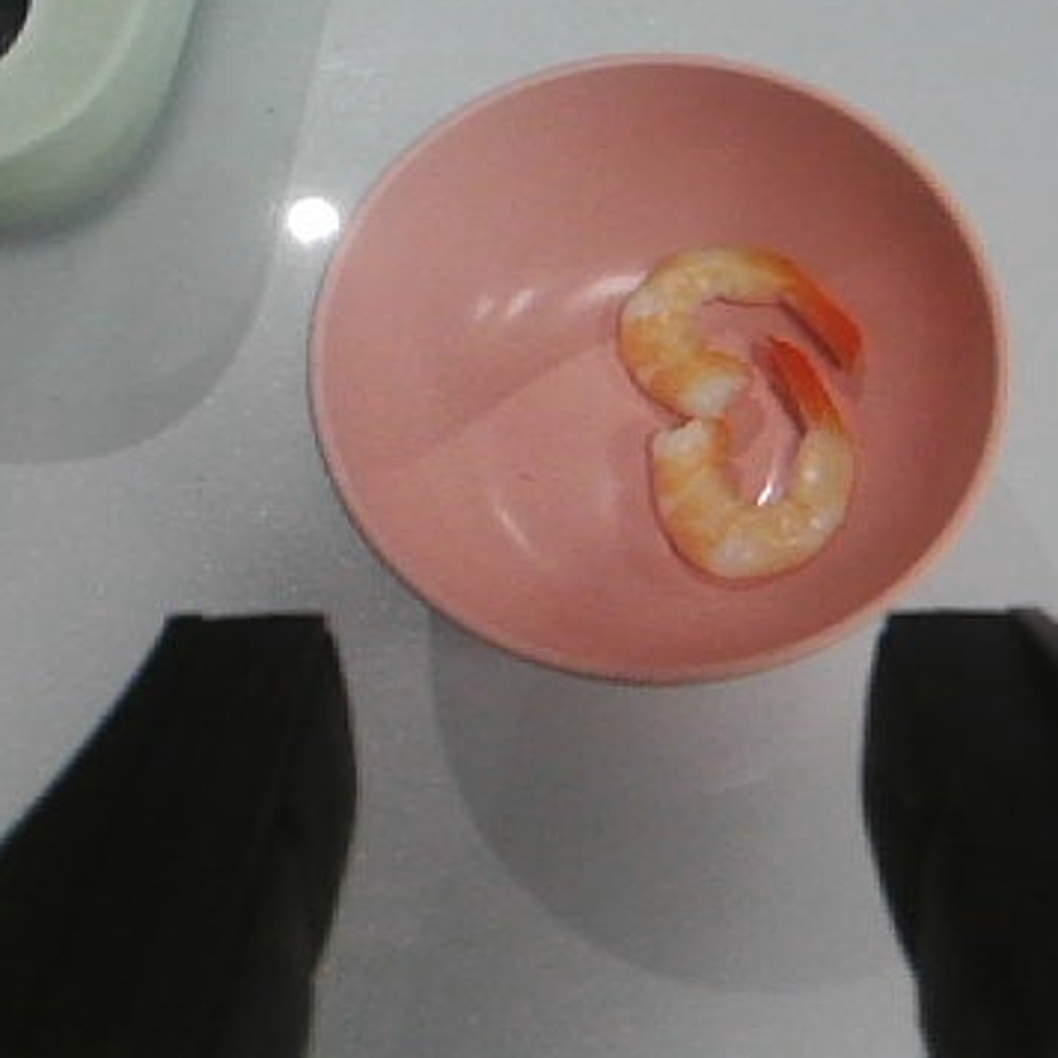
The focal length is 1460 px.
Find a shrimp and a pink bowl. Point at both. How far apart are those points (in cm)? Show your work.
Shrimp: pixel (723, 533), depth ≈ 31.3 cm
Pink bowl: pixel (485, 423), depth ≈ 33.0 cm
Offset across the image ≈ 5.6 cm
Depth offset = 33.0 - 31.3 = 1.7 cm
Total distance = √(offset across the image² + depth offset²) = √(5.6² + 1.7²) = 5.9 cm
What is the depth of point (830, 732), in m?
0.308
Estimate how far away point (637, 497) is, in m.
0.324
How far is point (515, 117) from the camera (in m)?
0.314
